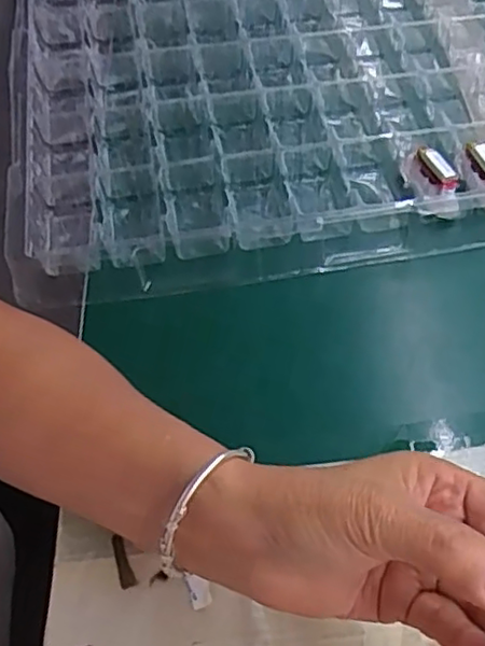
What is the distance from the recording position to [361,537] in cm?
22.8

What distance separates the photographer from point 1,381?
0.333 m

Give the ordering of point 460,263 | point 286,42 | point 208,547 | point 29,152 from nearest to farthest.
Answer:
point 208,547 → point 460,263 → point 29,152 → point 286,42

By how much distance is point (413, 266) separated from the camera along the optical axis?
45.5 centimetres

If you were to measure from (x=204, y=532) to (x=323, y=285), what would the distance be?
0.740ft

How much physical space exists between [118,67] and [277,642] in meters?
0.487

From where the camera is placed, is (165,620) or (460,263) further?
(460,263)

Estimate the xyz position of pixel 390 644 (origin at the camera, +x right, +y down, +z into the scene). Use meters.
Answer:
(0.072, 0.155, 0.301)

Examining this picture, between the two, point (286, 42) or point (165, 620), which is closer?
point (165, 620)

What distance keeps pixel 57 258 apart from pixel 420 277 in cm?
24.2

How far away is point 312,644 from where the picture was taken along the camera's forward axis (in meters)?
0.304

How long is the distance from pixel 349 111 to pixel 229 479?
0.383 metres

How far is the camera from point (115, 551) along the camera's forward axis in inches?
13.36

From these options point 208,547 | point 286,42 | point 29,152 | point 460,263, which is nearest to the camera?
point 208,547

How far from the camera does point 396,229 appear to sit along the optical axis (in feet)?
1.545

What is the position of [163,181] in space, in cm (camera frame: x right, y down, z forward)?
(-5.4, -10.0, 49.6)

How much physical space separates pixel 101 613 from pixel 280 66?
472 millimetres

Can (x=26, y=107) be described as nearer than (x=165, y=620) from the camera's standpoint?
No

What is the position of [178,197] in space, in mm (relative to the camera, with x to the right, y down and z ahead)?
(-45, -91, 508)

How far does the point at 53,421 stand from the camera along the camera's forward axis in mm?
317

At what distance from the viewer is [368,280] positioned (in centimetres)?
45.1

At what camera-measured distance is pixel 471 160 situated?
47.7 cm

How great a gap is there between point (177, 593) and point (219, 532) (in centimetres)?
8.4
